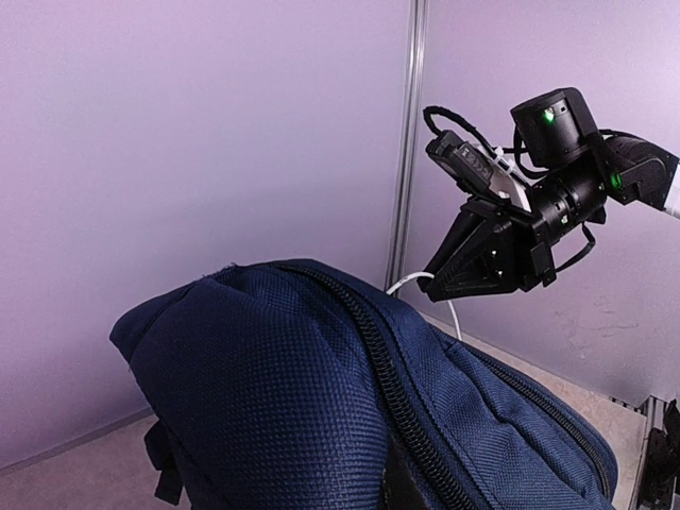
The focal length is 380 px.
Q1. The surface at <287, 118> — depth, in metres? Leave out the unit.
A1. 0.621

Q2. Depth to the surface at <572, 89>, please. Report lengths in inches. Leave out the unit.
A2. 10.6

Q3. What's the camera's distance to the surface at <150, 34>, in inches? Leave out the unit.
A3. 15.8

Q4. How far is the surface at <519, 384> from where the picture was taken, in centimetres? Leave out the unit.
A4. 13.9

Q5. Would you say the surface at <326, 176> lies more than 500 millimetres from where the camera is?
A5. Yes

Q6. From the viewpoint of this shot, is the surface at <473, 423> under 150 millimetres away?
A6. Yes

